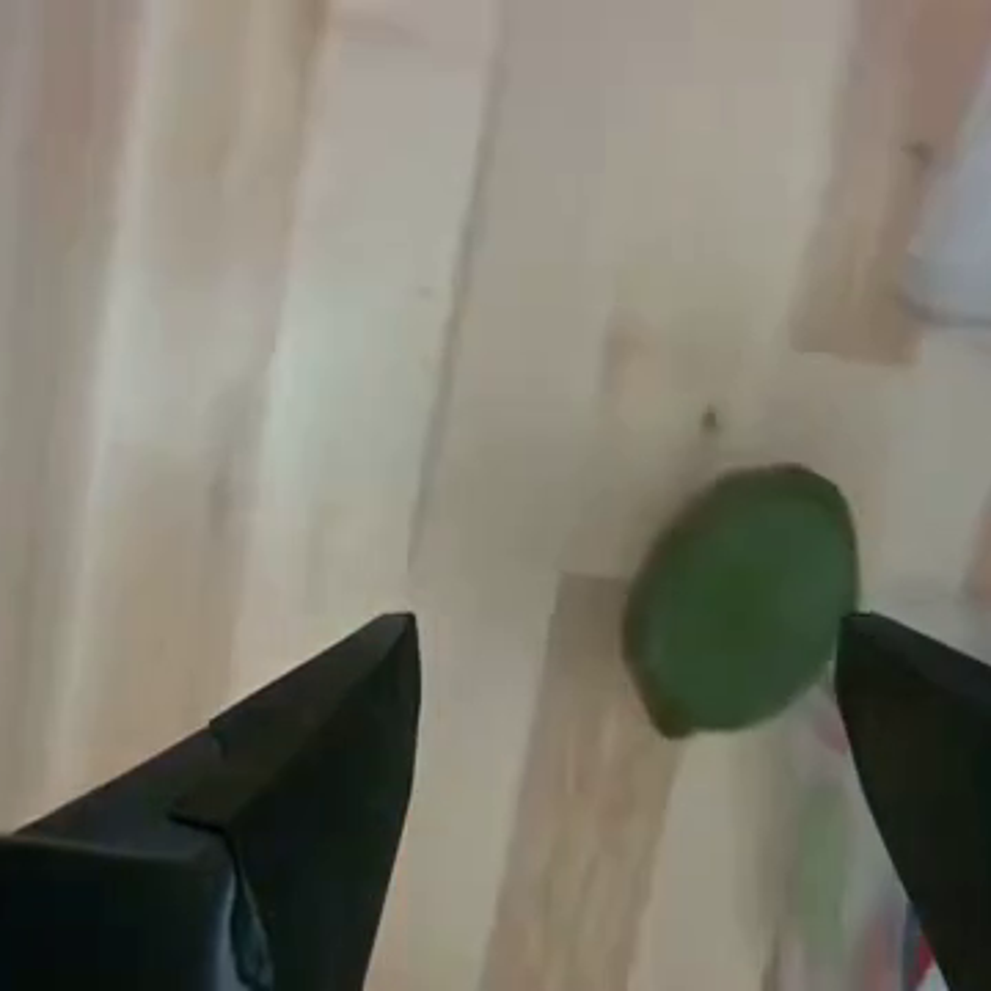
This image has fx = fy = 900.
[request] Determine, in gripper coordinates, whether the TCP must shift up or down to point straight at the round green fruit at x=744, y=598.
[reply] down
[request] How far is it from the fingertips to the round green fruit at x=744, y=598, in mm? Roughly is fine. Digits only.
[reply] 118
